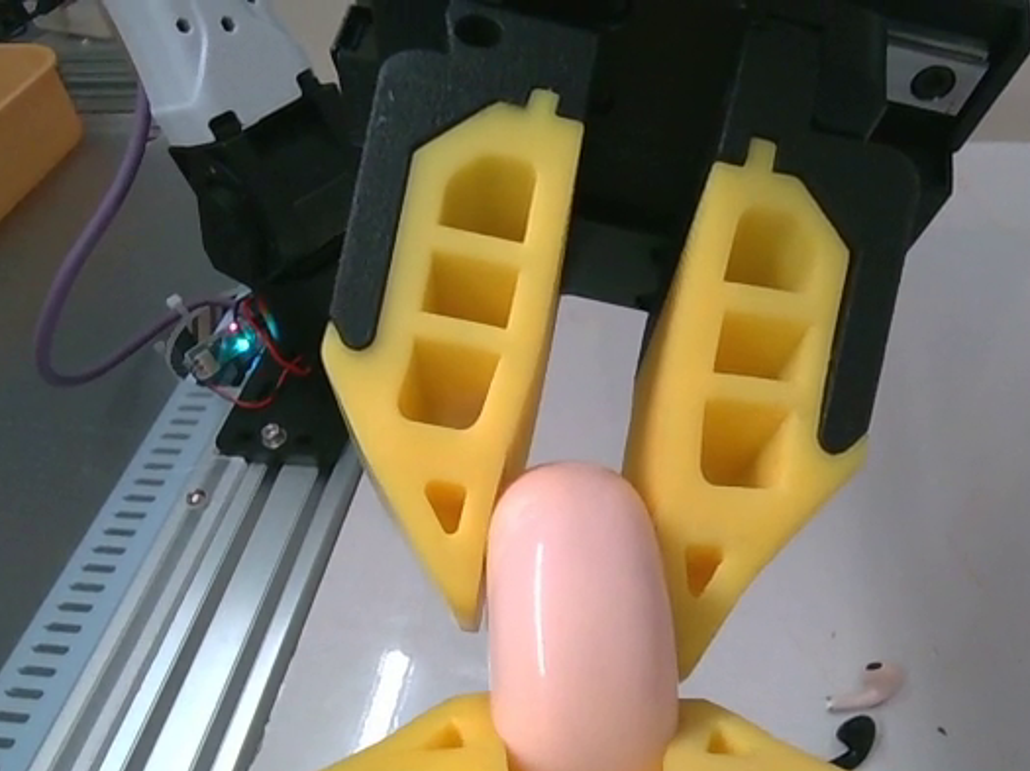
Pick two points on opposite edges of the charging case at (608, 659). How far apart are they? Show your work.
Physical size ≈ 1.9 cm
Edge pixels: (491, 667), (675, 656)
Size in pixels = √((675 - 491)² + (667 - 656)²) = 184 px
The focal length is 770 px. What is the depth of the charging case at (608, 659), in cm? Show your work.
Distance from the camera = focal length × physical size / size in pixels = 770 × 1.9 / 184 = 8.0 cm
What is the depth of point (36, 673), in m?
0.350
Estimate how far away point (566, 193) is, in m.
0.094
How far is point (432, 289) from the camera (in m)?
0.096
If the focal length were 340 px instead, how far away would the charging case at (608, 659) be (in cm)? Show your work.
Distance from the camera = focal length × physical size / size in pixels = 340 × 1.9 / 184 = 3.5 cm
